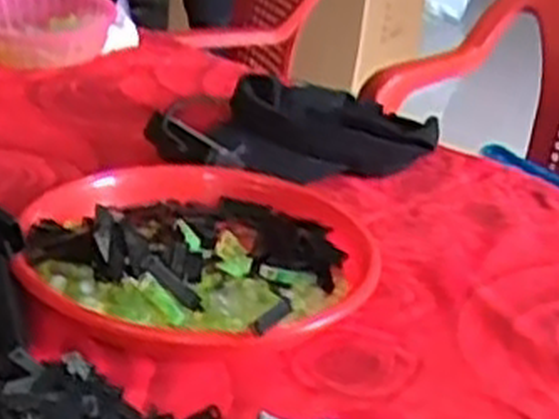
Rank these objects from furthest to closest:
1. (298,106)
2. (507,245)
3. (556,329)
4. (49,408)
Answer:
(298,106), (507,245), (556,329), (49,408)

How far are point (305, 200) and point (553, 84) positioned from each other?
0.858 metres

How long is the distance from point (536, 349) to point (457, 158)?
0.989ft

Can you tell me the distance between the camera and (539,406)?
618 millimetres

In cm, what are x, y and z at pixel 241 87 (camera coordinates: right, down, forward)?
(-3.4, -11.1, 92.0)

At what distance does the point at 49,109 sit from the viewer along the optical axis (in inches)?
38.54

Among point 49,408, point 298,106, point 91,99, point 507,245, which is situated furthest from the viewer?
point 91,99

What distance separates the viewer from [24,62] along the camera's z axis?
1.059 metres

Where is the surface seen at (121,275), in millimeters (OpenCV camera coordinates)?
(-99, 42, 637)

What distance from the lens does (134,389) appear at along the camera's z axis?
0.599 metres

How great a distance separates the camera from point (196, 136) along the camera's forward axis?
2.771 feet

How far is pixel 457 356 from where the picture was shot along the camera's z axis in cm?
64.7

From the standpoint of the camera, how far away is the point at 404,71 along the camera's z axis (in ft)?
4.323

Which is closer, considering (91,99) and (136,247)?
(136,247)

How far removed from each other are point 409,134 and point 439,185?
2.13 inches

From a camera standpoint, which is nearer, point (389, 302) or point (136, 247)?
point (136, 247)

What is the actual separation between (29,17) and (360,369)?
2.207 feet

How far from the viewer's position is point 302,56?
2.300 m

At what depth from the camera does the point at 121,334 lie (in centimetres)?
61.5

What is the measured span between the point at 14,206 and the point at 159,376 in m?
0.276

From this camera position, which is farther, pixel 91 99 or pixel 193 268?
pixel 91 99

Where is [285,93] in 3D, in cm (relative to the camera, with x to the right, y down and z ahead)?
(0.5, -10.7, 92.8)

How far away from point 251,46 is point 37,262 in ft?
2.467
